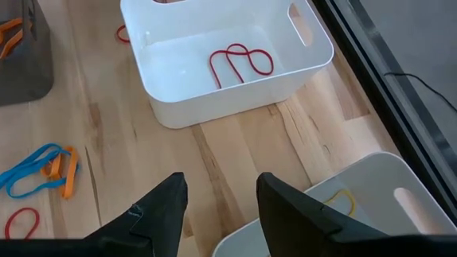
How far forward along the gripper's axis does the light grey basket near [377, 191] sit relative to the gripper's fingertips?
12.9 centimetres
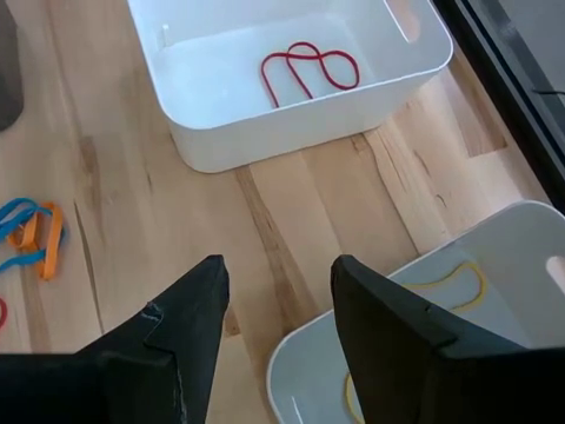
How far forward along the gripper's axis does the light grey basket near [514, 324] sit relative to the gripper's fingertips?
13.0 centimetres
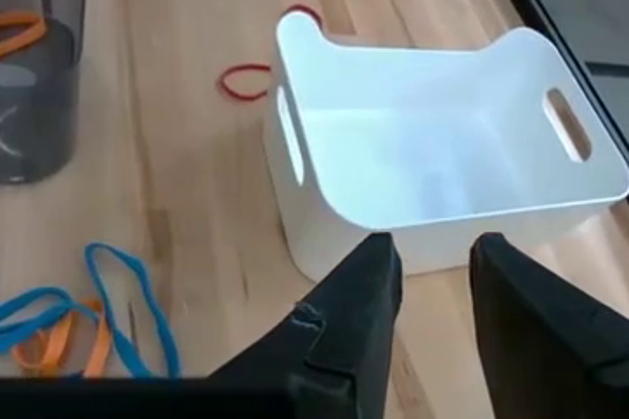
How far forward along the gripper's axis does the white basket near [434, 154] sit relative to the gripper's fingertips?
27.6 centimetres
